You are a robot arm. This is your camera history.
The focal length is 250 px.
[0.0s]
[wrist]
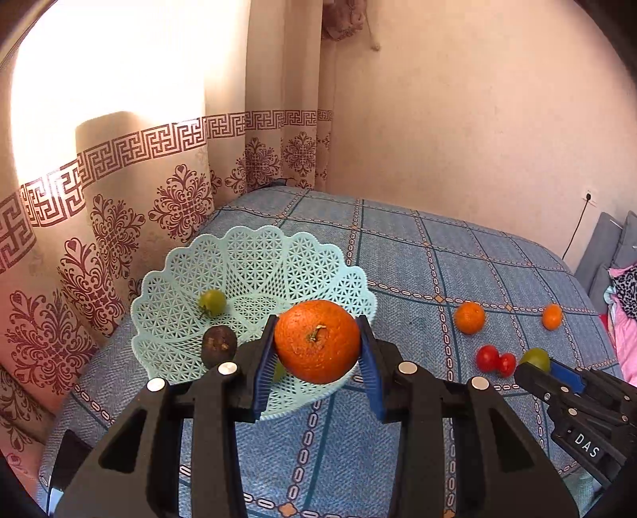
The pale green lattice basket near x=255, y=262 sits 0.283 m from the camera.
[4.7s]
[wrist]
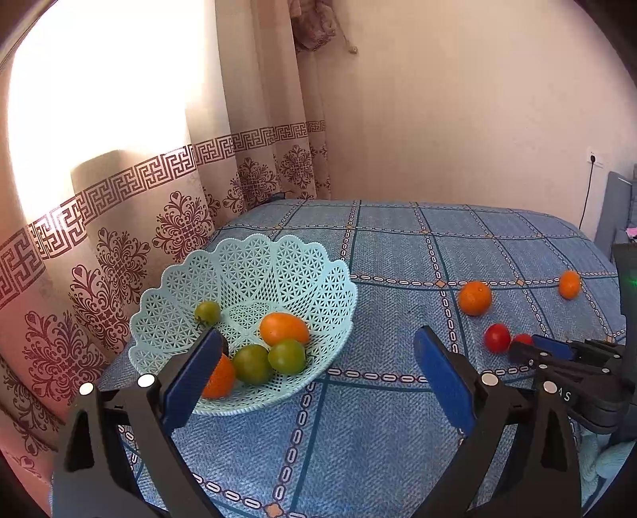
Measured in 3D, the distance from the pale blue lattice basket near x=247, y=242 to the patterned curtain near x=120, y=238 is 0.243 m.
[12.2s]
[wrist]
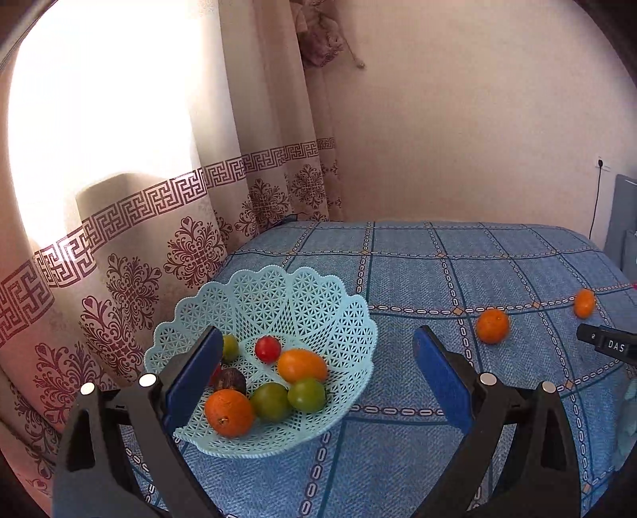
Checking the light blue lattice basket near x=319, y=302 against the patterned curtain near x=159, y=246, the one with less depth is the light blue lattice basket.
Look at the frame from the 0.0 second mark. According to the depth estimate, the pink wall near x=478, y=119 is 0.777 m from the camera.
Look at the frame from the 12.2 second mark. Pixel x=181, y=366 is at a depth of 0.076 m.
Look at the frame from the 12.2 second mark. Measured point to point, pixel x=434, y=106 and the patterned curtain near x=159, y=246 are 1.097 m apart.
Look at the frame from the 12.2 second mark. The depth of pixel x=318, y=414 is 0.165 m.
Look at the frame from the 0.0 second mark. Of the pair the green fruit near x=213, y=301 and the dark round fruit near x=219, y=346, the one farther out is the green fruit.
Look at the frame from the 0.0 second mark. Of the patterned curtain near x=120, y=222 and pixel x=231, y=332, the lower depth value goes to pixel x=231, y=332.
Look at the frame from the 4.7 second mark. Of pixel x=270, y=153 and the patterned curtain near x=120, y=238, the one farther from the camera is pixel x=270, y=153.
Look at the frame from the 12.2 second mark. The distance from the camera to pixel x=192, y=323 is 0.247 m.
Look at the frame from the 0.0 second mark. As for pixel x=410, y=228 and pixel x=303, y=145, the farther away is pixel x=303, y=145.
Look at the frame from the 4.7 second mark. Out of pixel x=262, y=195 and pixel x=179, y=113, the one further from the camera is pixel x=262, y=195.
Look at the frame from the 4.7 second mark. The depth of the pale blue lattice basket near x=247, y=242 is 0.293 m.
